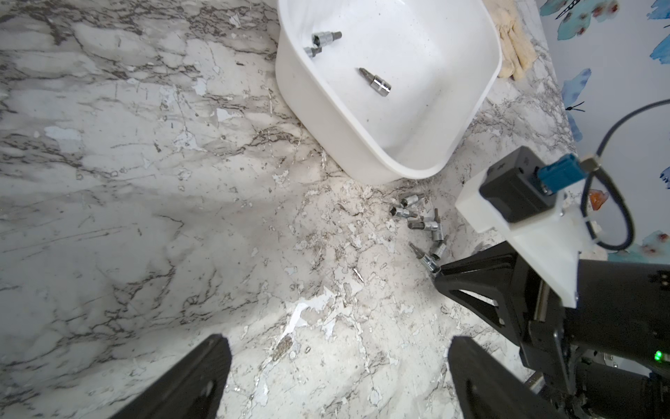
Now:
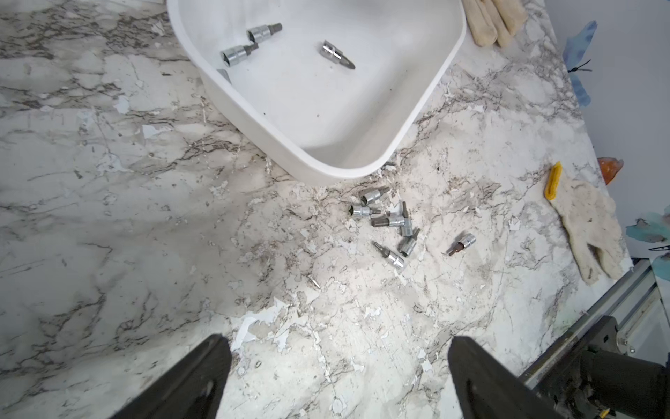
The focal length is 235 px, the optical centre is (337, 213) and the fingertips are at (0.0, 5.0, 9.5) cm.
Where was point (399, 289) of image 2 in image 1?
[429, 290]
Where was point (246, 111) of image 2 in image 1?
[329, 95]
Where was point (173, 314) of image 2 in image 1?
[235, 293]
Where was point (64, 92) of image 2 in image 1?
[150, 68]
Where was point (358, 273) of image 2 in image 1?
[395, 271]
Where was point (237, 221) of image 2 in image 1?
[294, 210]
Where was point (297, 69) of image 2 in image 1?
[351, 76]
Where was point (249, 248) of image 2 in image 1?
[304, 237]
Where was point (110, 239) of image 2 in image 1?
[182, 213]
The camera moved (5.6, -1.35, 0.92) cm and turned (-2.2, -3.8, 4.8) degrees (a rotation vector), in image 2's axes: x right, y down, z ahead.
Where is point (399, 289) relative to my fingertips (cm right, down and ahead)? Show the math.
In image 1: (429, 290)
Lens distortion: small
Corrected for the turn = (429, 290) rotated by (2.2, 3.8, -4.8) degrees = (452, 274)
Parallax in x = 452 - 399 = 53 px
Pixels from centre = 452 - 337 = 115 px
Depth = (focal length × move right - pixels from centre × move ahead) / parallax = (235 × 5.6 - 115 × 0.92) / 53 = (1316 - 105.8) / 53 = 1210.2 / 53 = 22.8 cm
Right of the camera ≈ 6.0 cm
Down from the camera ≈ 6.9 cm
From the fingertips = (right, down, depth) - fingertips = (6.0, 6.9, 22.8) - (0.0, 5.0, 9.5) = (6.0, 1.9, 13.3) cm
If I closed now, would that point be between the fingertips? no
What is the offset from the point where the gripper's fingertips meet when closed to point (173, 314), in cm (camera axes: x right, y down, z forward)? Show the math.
In image 1: (235, 293)
Lens distortion: small
Corrected for the turn = (235, 293) rotated by (2.2, 3.8, -4.8) degrees = (260, 288)
Parallax in x = 260 - 173 = 87 px
Pixels from centre = 260 - 337 = -77 px
Depth = (focal length × move right - pixels from centre × move ahead) / parallax = (235 × 5.6 - (-77) × 0.92) / 87 = (1316 - (-70.84)) / 87 = 1386.84 / 87 = 15.9 cm
Right of the camera ≈ -11.1 cm
Down from the camera ≈ 6.4 cm
From the fingertips = (right, down, depth) - fingertips = (-11.1, 6.4, 15.9) - (0.0, 5.0, 9.5) = (-11.1, 1.4, 6.4) cm
If I closed now, would that point be between the fingertips? no
